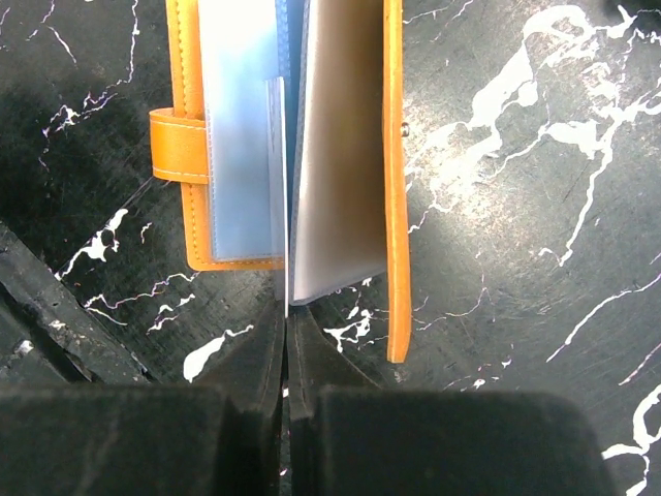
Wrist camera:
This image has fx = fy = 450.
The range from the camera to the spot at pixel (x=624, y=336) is 182mm.
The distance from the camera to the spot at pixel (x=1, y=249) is 188mm.
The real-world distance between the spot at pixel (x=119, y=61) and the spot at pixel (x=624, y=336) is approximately 222mm.
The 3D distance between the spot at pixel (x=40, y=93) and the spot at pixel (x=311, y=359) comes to 159mm.
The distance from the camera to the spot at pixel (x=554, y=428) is 33mm.
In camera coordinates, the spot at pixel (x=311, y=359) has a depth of 93mm.
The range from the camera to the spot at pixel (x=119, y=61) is 166mm.
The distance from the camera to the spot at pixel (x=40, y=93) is 168mm.
